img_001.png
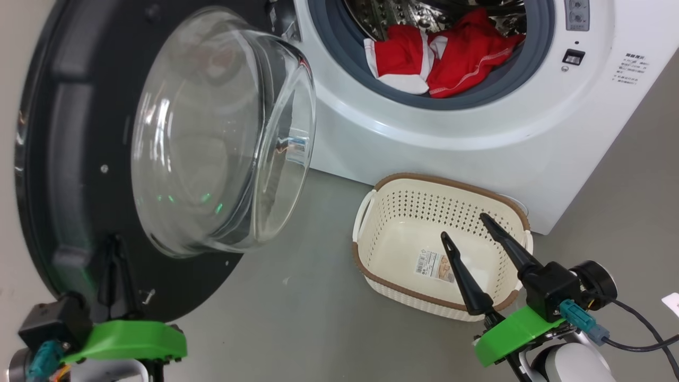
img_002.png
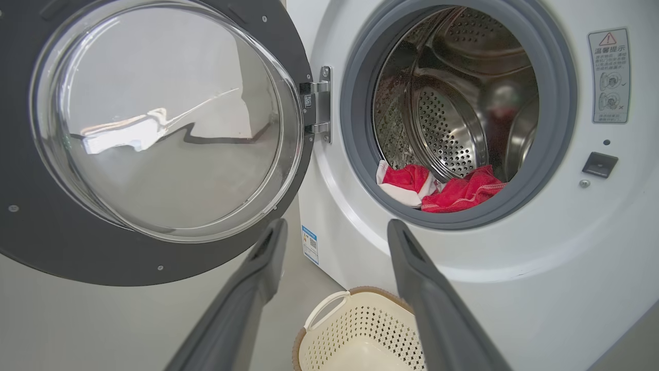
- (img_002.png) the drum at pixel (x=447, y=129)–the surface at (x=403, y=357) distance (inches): 23.0
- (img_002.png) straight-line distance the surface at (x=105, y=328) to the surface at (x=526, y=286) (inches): 34.3
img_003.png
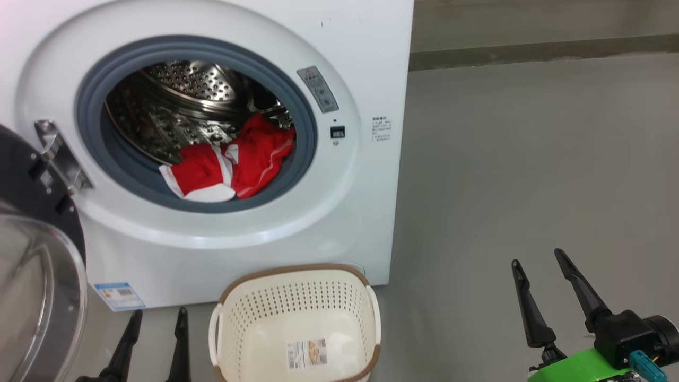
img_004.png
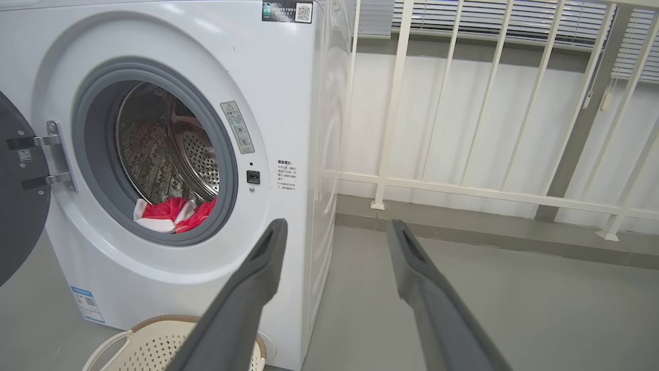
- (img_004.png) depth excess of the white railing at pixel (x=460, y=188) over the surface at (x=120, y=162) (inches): 29.8
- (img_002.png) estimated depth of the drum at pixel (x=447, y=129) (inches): 27.4
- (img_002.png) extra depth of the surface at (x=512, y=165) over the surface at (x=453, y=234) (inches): 8.1
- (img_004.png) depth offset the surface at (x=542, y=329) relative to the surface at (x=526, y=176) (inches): -21.4
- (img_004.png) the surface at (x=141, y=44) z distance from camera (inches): 14.9
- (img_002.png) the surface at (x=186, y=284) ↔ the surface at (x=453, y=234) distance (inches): 27.9
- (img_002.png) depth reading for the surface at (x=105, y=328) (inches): 23.6
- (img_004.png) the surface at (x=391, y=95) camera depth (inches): 47.1
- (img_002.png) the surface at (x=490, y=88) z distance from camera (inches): 23.0
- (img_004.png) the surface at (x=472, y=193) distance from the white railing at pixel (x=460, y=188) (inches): 2.5
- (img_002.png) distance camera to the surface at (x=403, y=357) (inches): 20.4
